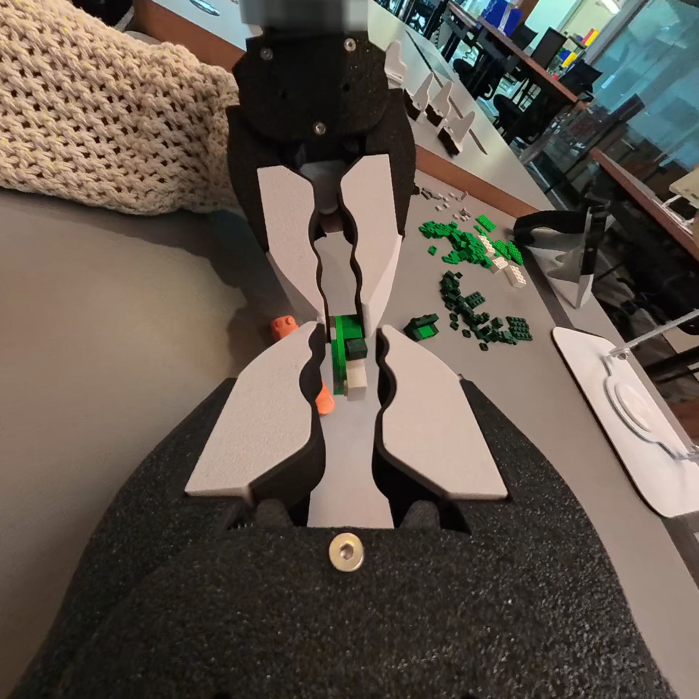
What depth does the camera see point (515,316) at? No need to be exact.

Around 0.37m.

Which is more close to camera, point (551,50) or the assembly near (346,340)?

Going with the assembly near (346,340).

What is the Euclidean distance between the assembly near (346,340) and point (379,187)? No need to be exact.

My estimate is 0.08m.

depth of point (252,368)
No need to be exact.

Its depth is about 0.10m.

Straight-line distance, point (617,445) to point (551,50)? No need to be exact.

4.70m

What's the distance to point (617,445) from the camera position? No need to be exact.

0.31m.

